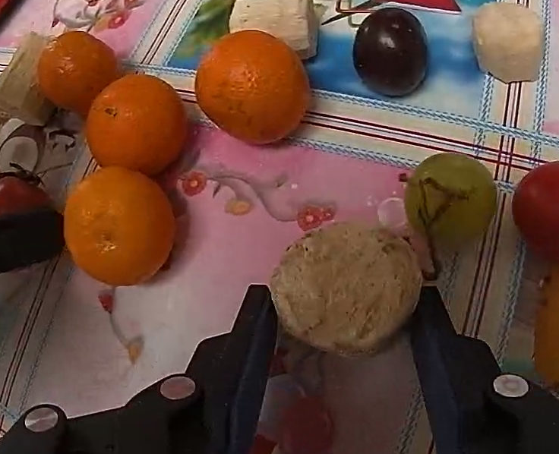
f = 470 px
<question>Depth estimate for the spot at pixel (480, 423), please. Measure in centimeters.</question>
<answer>6.9 cm</answer>
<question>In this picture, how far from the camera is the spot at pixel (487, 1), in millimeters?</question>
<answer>154 mm</answer>
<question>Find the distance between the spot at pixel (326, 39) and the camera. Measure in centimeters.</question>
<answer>16.5 cm</answer>
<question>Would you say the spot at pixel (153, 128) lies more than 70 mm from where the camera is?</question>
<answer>Yes</answer>
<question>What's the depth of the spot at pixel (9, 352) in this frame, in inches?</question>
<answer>6.2 in</answer>
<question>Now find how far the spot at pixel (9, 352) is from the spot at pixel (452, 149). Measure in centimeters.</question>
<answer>17.9 cm</answer>
